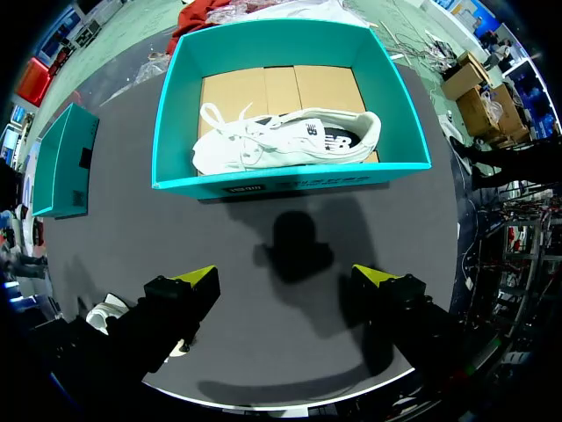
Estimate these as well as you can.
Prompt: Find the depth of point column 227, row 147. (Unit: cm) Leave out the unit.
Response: 25.4

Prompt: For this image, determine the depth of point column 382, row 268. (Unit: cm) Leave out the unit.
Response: 32.4

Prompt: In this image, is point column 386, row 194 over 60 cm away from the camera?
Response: No.

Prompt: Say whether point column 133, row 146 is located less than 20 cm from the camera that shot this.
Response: No.

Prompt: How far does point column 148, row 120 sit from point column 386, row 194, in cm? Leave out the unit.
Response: 56.0

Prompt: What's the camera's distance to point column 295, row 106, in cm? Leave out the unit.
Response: 33.5

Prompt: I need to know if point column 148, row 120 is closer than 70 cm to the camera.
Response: Yes.

